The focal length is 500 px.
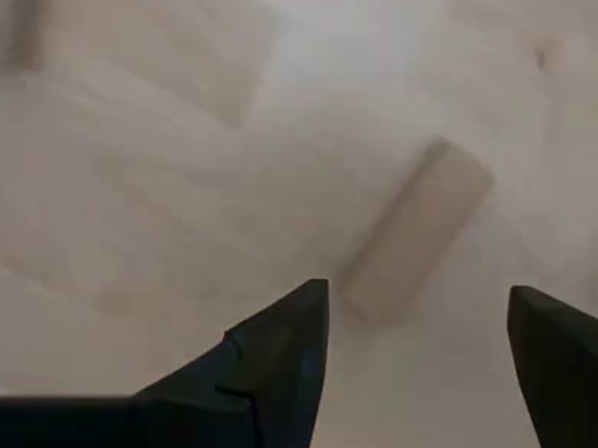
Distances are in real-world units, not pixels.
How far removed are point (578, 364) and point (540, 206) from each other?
14.4 cm

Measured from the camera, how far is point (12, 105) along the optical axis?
20.8 cm

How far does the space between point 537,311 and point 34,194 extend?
19.9 cm

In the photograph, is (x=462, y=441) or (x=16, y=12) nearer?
(x=16, y=12)

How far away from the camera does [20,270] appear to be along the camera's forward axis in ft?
0.723

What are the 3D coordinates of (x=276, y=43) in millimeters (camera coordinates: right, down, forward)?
(-8, -71, 195)

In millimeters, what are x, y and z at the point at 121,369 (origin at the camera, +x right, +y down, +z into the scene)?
(-75, 62, 226)

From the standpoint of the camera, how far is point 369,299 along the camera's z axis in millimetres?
212

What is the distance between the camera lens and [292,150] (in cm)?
20.3

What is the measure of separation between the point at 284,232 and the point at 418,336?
7.4 centimetres

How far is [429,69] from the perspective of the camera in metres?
0.192

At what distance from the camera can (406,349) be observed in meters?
0.215

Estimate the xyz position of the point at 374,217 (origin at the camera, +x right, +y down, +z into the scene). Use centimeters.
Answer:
(3.2, -0.3, 20.5)

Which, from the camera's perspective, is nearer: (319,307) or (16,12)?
(319,307)

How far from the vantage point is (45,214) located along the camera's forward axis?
215 mm

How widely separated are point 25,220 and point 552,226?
219 mm

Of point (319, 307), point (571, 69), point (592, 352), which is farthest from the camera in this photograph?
point (571, 69)

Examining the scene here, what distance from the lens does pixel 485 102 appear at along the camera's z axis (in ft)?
0.631

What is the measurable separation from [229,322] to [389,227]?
80 mm

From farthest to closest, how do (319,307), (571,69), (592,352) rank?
(571,69) → (319,307) → (592,352)

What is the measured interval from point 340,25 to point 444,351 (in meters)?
0.145

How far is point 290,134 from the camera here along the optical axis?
0.201m
